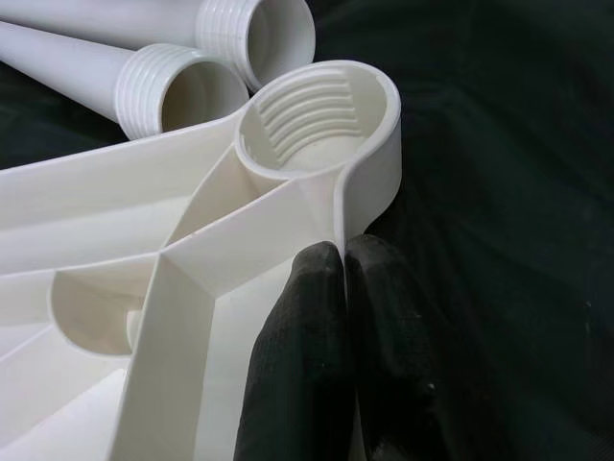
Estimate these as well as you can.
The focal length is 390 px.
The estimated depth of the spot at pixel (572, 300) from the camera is 10 cm.
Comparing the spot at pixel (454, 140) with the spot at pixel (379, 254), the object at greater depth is the spot at pixel (454, 140).
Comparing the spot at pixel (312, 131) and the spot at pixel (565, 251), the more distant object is the spot at pixel (312, 131).
